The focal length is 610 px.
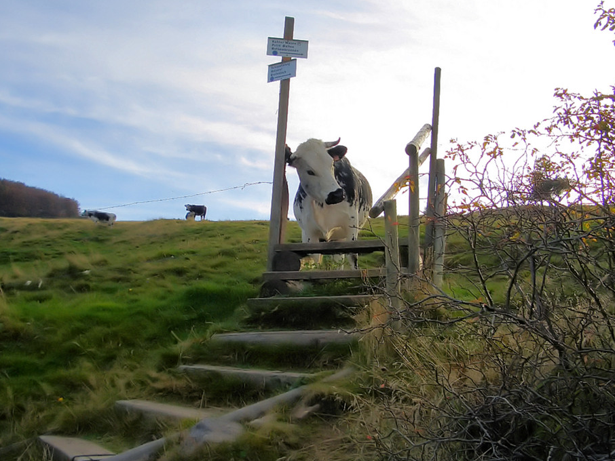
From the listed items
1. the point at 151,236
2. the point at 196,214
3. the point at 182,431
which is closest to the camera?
the point at 182,431

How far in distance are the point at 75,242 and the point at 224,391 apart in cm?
1190

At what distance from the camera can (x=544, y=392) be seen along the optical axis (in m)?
2.83

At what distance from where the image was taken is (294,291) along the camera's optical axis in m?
6.95

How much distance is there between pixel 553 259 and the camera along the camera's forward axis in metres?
7.00

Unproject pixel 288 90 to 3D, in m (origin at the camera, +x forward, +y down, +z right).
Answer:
(7.89, -1.82, -0.25)

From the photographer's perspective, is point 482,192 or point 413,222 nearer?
point 482,192

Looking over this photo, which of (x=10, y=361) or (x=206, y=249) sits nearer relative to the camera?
(x=10, y=361)

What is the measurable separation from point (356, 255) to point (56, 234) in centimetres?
1111

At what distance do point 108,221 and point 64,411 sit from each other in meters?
17.0

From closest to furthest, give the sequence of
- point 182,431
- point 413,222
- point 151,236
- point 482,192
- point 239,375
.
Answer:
point 482,192
point 182,431
point 239,375
point 413,222
point 151,236

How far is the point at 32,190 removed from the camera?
102 feet

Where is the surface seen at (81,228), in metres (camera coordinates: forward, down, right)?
(18.12, -0.05, -6.80)

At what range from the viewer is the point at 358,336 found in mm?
5001

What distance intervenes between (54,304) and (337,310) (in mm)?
4414

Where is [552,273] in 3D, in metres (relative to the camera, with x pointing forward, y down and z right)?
(3.61, 0.26, 1.45)

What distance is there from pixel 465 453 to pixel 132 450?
2.37 meters

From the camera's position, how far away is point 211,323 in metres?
6.90

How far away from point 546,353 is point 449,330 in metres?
1.74

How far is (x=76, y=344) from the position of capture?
6724 millimetres

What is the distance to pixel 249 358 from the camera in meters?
5.56

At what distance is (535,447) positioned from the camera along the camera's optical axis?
281 centimetres

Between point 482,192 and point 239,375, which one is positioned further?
point 239,375
